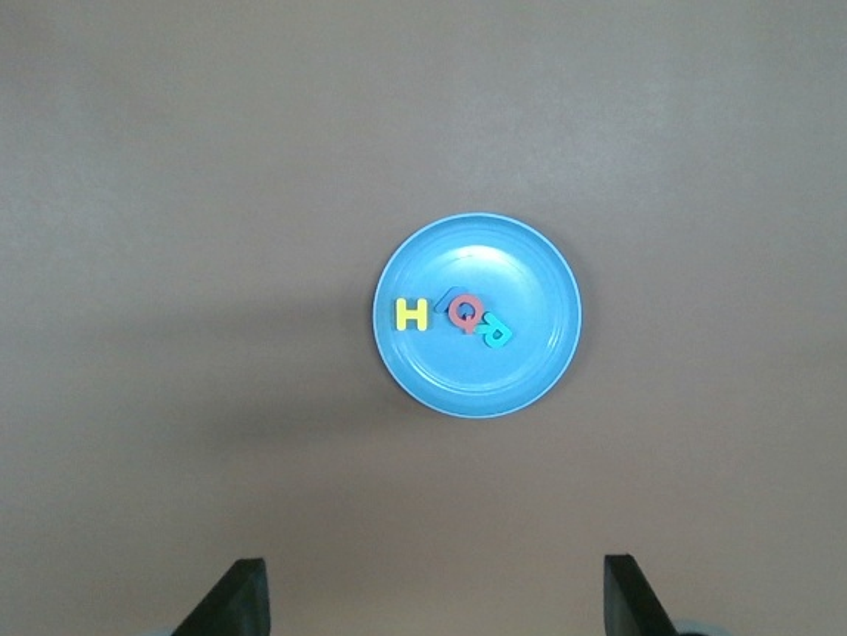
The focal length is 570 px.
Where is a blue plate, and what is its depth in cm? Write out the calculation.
Pixel: (477, 301)
Edge pixels: (374, 315), (580, 315)
Apparent size = 580 - 374 = 206 px
True size ≈ 19.7 cm
Depth = focal length × true size / apparent size = 570 × 19.7 / 206 = 54.5 cm
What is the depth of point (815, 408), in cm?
59.4
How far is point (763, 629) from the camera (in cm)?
65.5
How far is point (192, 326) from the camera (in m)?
0.563
